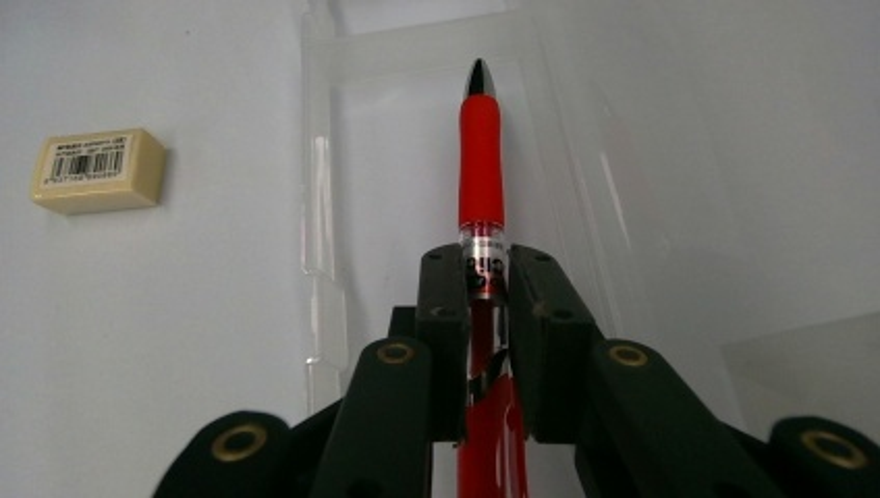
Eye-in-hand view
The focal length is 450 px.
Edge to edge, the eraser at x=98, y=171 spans 0.024 m.
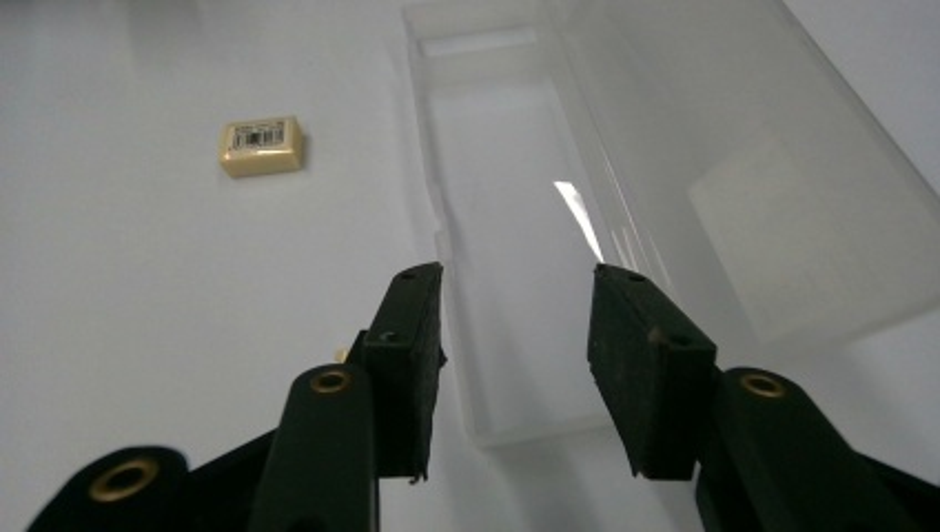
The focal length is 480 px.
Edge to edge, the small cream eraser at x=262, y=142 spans 0.034 m.
